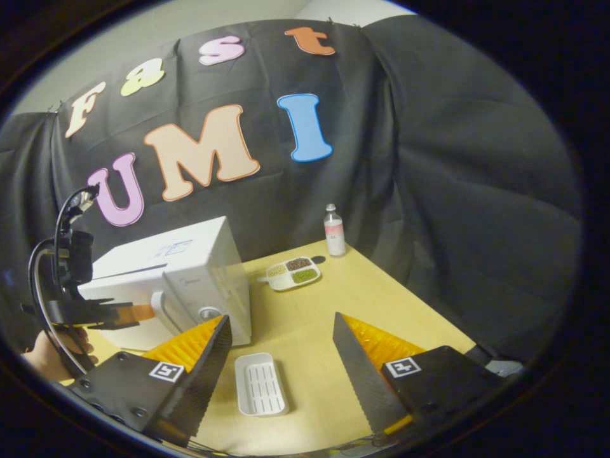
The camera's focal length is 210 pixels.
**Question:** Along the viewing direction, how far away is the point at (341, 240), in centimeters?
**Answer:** 64.4 centimeters.

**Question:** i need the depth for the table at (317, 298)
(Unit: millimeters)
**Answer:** 484 millimeters.

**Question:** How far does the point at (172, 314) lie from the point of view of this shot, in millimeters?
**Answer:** 258 millimeters.

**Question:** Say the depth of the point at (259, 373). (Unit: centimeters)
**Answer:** 27.4 centimeters.

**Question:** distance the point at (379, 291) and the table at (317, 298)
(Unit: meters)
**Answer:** 0.157 meters.

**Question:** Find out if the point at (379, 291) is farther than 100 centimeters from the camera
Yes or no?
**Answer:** No.

